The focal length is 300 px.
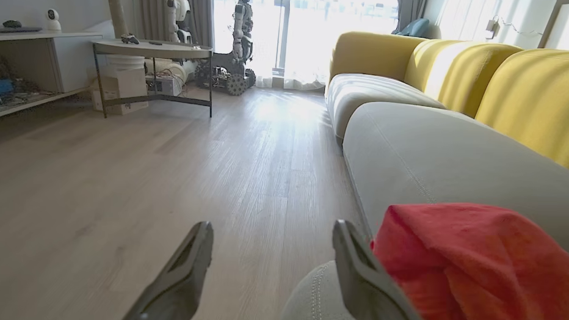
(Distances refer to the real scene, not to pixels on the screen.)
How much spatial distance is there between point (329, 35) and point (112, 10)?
225.6cm

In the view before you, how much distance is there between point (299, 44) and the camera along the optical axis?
3.709 meters

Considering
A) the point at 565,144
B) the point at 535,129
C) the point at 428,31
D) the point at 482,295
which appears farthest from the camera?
the point at 428,31

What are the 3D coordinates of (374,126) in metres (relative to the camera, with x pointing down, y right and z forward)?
(-0.129, 0.350, 1.216)

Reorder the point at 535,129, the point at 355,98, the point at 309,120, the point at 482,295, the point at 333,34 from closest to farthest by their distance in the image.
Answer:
the point at 482,295, the point at 535,129, the point at 355,98, the point at 309,120, the point at 333,34

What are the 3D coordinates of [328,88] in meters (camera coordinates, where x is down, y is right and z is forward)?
(-0.600, 0.373, 2.661)

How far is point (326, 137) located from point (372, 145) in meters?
0.999

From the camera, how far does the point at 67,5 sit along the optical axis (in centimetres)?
228.6

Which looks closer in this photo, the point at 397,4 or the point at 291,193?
the point at 291,193

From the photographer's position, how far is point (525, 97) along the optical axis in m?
1.190

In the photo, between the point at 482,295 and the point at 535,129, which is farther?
the point at 535,129

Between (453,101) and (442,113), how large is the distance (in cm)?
49.7

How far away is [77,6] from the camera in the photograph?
7.858ft

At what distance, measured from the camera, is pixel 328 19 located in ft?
11.806

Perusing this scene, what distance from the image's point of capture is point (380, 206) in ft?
2.879

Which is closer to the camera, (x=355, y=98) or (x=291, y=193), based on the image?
(x=291, y=193)

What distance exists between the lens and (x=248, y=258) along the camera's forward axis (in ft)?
3.004

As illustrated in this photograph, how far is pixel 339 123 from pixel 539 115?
90.0 cm

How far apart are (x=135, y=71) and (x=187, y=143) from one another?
87.5 centimetres

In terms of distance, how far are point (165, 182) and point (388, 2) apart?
10.758 ft

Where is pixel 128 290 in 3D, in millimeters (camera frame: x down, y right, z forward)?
(341, -406, 747)

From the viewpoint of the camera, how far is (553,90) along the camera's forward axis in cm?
107.1

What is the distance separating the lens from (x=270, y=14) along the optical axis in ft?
11.933
